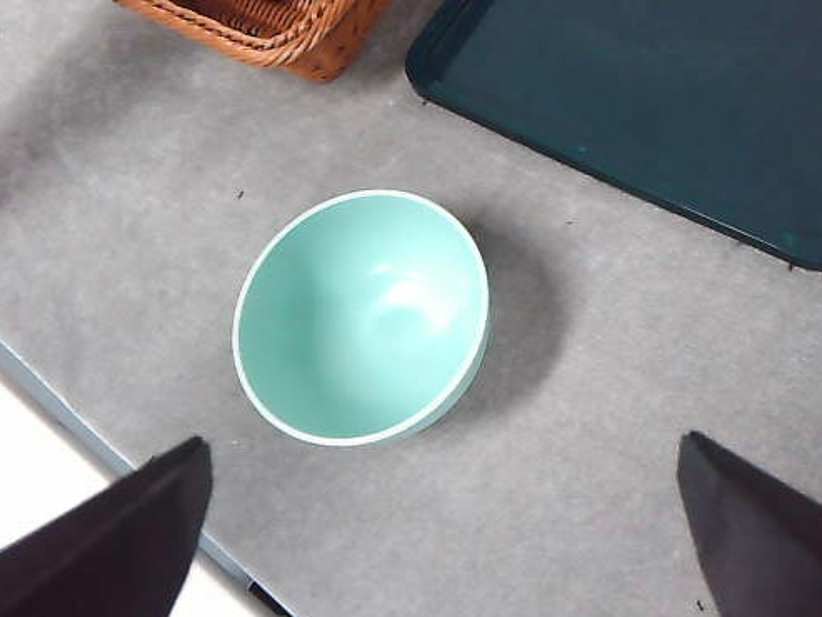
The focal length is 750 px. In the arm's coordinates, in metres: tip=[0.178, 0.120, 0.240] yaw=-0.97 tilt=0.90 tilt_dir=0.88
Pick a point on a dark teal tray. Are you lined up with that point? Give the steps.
Dark teal tray: at (759, 84)
Spot straight below the gripper: (614, 588)
Gap right in the image ≈ 0.094 m
Gap up in the image ≈ 0.230 m
Image right, in the arm's axes = (cos(yaw), sin(yaw)) = (cos(-0.97), sin(-0.97)) = (0.565, -0.825)
Image up, in the arm's axes = (-sin(yaw), cos(yaw)) = (0.825, 0.565)
Move = gap right × image right + gap up × image up = 0.094 × (0.565, -0.825) + 0.230 × (0.825, 0.565) = (0.243, 0.052) m
Goal = tip + move = (0.178, 0.120) + (0.243, 0.052) = (0.421, 0.172) m
Length of the move = √(0.243² + 0.052²) = 0.249 m
Lined up (within 0.02 m)? 0.249 ≥ 0.02, so no
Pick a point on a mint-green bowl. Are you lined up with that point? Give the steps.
Mint-green bowl: at (359, 331)
Spot straight below the gripper: (614, 588)
Gap right in the image ≈ -0.116 m
Gap up in the image ≈ 0.123 m
Image right, in the arm's axes = (cos(yaw), sin(yaw)) = (cos(-0.97), sin(-0.97)) = (0.565, -0.825)
Image up, in the arm's axes = (-sin(yaw), cos(yaw)) = (0.825, 0.565)
Move = gap right × image right + gap up × image up = -0.116 × (0.565, -0.825) + 0.123 × (0.825, 0.565) = (0.036, 0.165) m
Goal = tip + move = (0.178, 0.120) + (0.036, 0.165) = (0.214, 0.285) m
Length of the move = √(0.036² + 0.165²) = 0.169 m
Lined up (within 0.02 m)? 0.169 ≥ 0.02, so no
